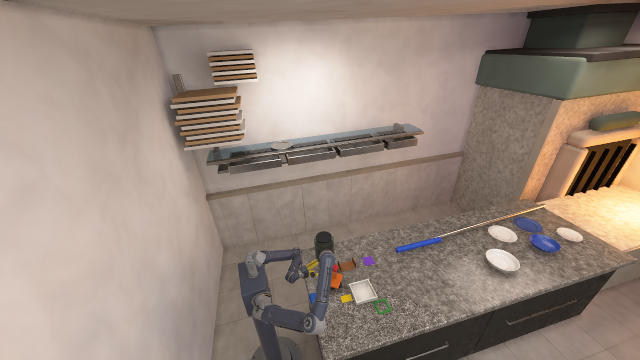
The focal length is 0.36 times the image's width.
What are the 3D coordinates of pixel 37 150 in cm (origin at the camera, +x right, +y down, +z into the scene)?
(-115.5, -12.1, 99.7)

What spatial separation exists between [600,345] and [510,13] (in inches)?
158.73

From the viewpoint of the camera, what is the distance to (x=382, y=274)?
223.0 centimetres

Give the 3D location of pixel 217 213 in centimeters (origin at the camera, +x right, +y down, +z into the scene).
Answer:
(-149.1, 48.7, 354.8)

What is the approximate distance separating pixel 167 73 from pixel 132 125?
120.2cm

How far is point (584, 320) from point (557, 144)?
2.033 meters

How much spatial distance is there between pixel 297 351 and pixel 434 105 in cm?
369.0

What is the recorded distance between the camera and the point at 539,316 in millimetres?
2398

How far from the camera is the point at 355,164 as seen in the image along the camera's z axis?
383.3 centimetres

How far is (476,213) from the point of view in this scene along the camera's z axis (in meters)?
2.911

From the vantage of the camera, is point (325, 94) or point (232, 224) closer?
point (325, 94)

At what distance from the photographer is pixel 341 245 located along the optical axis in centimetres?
256.6

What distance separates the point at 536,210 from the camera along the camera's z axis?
2.907 m

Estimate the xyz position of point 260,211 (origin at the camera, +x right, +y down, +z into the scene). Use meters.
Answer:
(-0.908, 0.480, 3.720)

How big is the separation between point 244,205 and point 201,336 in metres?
1.679

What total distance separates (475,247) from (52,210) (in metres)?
3.093

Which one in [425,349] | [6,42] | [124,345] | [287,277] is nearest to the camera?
[6,42]

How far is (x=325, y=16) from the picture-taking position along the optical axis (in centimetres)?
241.2

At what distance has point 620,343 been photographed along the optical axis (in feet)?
8.099

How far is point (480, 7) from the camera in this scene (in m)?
2.357

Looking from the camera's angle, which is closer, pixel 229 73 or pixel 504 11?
pixel 229 73

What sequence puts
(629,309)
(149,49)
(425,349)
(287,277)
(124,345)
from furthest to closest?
(629,309) → (149,49) → (425,349) → (287,277) → (124,345)

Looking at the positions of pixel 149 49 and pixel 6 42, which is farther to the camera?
pixel 149 49
